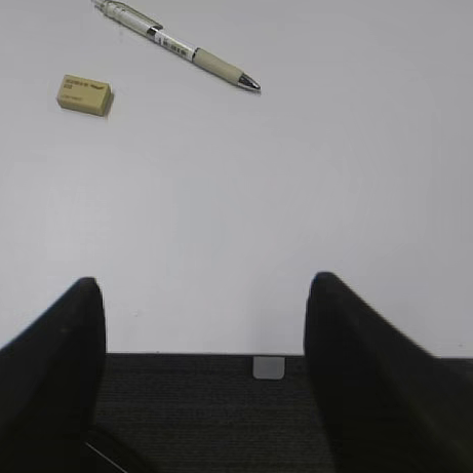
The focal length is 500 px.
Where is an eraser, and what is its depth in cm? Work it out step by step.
Pixel: (80, 93)
Endpoints: (60, 90), (108, 101)
Apparent span = sqrt((108 - 60)^2 + (101 - 90)^2) = 49 px
Actual span: about 3.4 cm
Depth = focal length * actual span / apparent span = 500 * 3.4 / 49 = 34.7 cm
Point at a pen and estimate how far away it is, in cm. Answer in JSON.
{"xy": [116, 10], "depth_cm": 37.9}
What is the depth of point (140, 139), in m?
0.351
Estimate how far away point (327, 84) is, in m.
0.373
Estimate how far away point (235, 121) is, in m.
0.359
